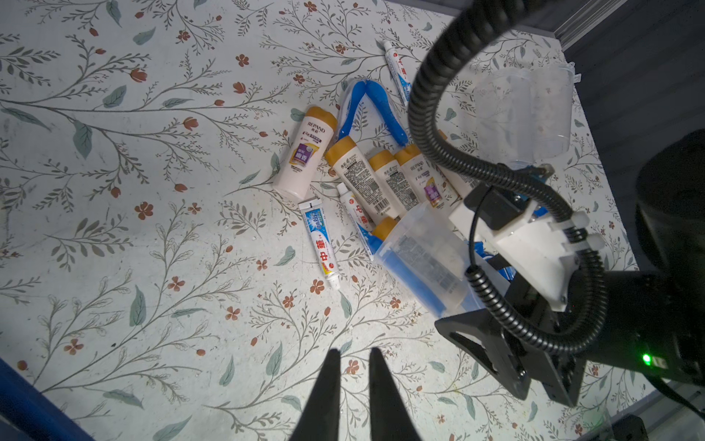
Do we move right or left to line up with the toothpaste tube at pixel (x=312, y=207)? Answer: left
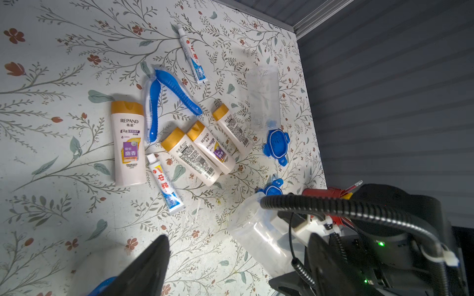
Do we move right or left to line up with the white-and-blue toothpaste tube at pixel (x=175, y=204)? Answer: left
